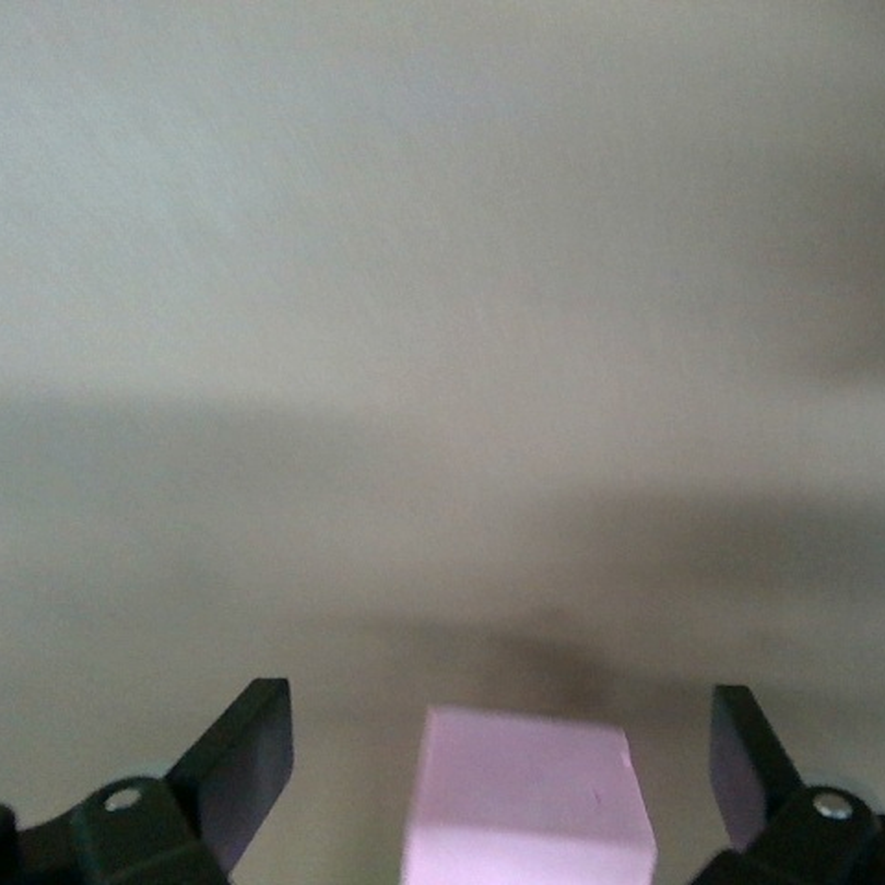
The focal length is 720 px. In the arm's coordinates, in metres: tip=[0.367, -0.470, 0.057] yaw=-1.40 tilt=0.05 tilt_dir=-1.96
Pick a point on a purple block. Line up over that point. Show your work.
Purple block: at (528, 801)
Spot straight below the gripper: (506, 624)
Error right in the image ≈ 0.006 m
Error up in the image ≈ -0.018 m
Image right, in the arm's axes = (cos(yaw), sin(yaw)) = (cos(-1.40), sin(-1.40)) = (0.170, -0.985)
Image up, in the arm's axes = (-sin(yaw), cos(yaw)) = (0.985, 0.170)
Move = error right × image right + error up × image up = 0.006 × (0.170, -0.985) + (-0.018) × (0.985, 0.170) = (-0.017, -0.009) m
Goal = tip + move = (0.367, -0.470) + (-0.017, -0.009) = (0.350, -0.479) m
Length of the move = √((-0.017)² + (-0.009)²) = 0.019 m
Lined up before the move (within 0.02 m)? 0.019 < 0.02, so yes
